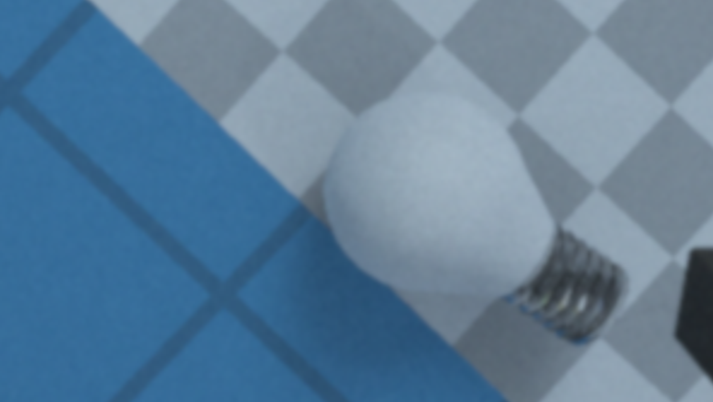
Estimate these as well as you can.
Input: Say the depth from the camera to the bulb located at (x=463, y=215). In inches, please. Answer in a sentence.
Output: From where the picture was taken, the bulb located at (x=463, y=215) is about 5.1in away.
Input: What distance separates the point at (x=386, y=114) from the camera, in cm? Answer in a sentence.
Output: From the viewpoint of this photo, the point at (x=386, y=114) is 13.6cm away.
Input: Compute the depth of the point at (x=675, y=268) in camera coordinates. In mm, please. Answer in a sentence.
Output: From where the picture was taken, the point at (x=675, y=268) is about 167mm away.
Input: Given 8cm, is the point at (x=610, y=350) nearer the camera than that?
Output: No
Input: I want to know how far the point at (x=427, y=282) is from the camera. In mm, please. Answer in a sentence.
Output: Looking through the camera, the point at (x=427, y=282) is about 137mm away.
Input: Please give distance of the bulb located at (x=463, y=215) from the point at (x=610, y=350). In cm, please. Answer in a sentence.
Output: Between the bulb located at (x=463, y=215) and the point at (x=610, y=350), the distance is 5.0cm.
